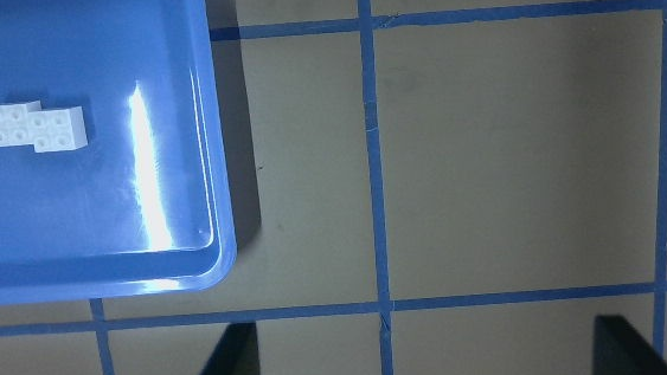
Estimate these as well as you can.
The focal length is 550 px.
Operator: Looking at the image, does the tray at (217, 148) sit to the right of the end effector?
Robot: nope
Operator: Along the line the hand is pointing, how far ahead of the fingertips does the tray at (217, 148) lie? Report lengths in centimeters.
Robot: 26.0 centimeters
